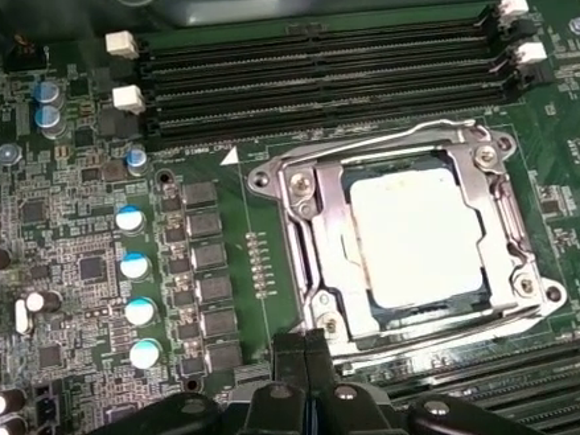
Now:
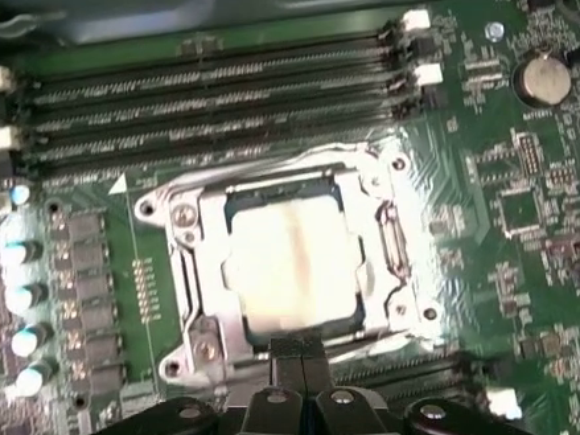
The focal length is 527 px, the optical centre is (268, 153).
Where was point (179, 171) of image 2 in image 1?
[290, 145]
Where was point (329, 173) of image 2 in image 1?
[441, 148]
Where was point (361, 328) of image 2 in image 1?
[487, 305]
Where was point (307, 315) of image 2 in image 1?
[433, 289]
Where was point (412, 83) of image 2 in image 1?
[516, 61]
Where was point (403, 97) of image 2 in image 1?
[505, 78]
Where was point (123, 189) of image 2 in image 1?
[235, 161]
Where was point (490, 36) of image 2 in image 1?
[575, 29]
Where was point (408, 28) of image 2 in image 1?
[508, 11]
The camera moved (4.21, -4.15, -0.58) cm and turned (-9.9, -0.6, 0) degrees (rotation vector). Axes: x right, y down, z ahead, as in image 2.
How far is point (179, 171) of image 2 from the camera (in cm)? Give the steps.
Match in image 1: (290, 145)
Lens distortion: small
With the camera's turn undone = (290, 145) rotated by (9.9, 0.6, 0) degrees = (296, 53)
Parallax in y = 53 - 171 = -118 px
Pixels from centre = 53 - 153 = -100 px
Depth = (focal length * move down - pixels from centre * move ahead) / parallax = (527 * (-4.15) - (-100) * (-0.58)) / (-118) = (-2187.05 - 58) / (-118) = -2245.05 / (-118) = 19.0 cm
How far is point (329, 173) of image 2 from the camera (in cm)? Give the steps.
Match in image 1: (441, 148)
Lens distortion: small
With the camera's turn undone = (441, 148) rotated by (9.9, 0.6, 0) degrees = (450, 56)
Parallax in x = 450 - 329 = 121 px
Pixels from centre = 450 - 268 = 182 px
Depth = (focal length * move right - pixels from centre * move ahead) / parallax = (527 * 4.21 - 182 * (-0.58)) / 121 = (2218.67 - (-105.56)) / 121 = 2324.23 / 121 = 19.2 cm
